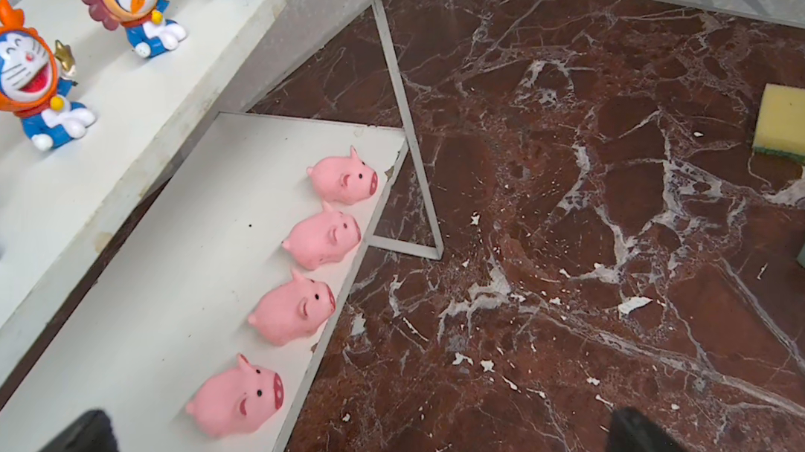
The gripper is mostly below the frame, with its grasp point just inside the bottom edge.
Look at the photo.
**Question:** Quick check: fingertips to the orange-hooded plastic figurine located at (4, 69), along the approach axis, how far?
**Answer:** 10.1 centimeters.

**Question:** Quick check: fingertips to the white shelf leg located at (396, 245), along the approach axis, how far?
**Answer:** 37.0 centimeters.

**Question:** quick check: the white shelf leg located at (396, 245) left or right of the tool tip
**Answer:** Right.

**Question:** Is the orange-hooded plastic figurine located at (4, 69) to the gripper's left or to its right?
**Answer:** Left.

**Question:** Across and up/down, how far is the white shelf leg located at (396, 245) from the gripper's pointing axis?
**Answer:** Right by 4.2 centimeters, down by 23.1 centimeters.

